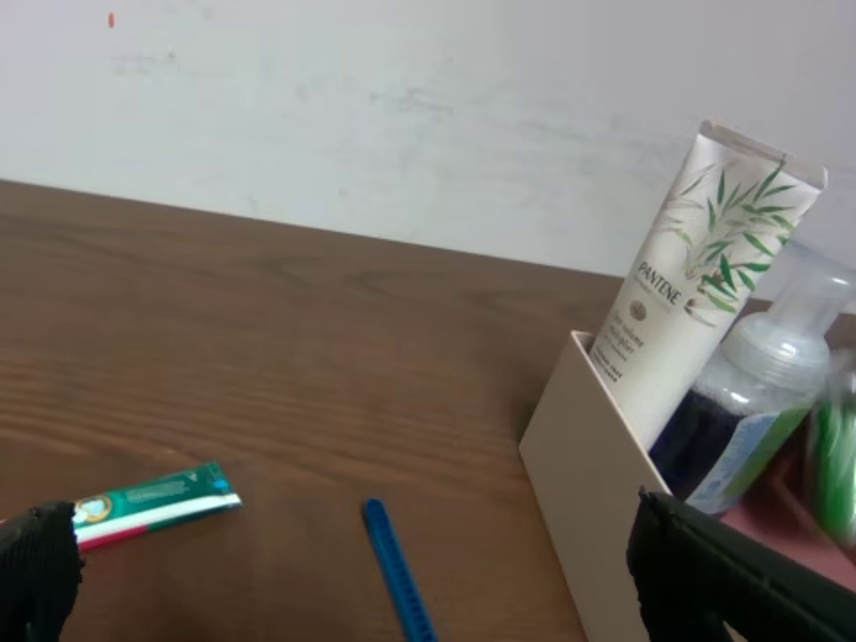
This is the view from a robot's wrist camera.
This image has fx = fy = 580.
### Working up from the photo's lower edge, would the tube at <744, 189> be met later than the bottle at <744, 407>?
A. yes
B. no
A. yes

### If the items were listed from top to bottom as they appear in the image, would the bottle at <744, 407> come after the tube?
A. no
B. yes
B. yes

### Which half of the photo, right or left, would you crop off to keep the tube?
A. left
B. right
A. left

